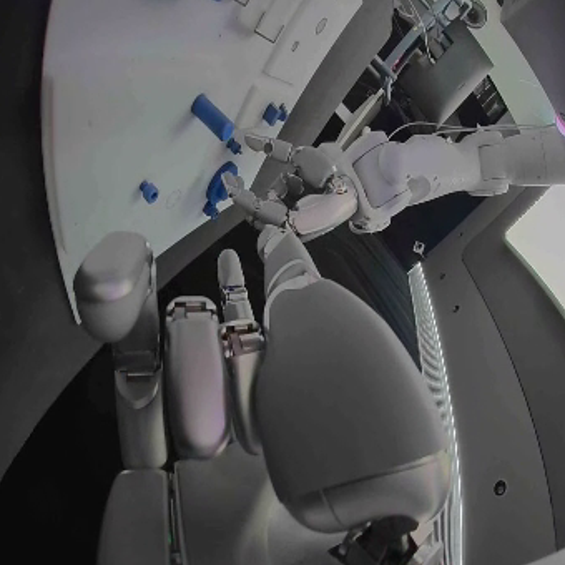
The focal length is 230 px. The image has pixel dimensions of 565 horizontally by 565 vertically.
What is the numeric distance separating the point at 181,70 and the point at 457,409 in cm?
206.2

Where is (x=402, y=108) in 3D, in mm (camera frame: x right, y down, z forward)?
(1111, -1327, 1689)

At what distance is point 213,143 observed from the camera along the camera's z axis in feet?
0.78

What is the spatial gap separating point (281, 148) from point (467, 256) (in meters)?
2.93

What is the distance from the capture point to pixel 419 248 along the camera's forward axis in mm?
3199

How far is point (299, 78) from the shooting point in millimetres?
295

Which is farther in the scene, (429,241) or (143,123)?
(429,241)

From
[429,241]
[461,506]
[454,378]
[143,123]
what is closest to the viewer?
[143,123]

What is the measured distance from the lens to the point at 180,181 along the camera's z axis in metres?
0.23

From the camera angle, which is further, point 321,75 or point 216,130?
point 321,75

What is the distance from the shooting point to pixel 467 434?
3.576ft

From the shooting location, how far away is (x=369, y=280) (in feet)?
6.75

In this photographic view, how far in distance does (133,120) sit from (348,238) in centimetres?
223.1

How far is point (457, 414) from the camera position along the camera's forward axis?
1269 millimetres

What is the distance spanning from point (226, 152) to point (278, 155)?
71mm

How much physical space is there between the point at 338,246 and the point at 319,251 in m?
0.33

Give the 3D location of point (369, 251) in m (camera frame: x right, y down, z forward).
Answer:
(1.008, -0.294, 2.455)

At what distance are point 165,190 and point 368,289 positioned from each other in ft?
6.42

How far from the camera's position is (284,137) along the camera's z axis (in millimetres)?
453

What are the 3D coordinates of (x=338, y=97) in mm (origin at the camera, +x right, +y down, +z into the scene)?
(158, -436, 560)

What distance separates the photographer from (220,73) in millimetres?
170

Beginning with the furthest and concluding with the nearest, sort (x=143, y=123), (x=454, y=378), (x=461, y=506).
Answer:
1. (x=454, y=378)
2. (x=461, y=506)
3. (x=143, y=123)
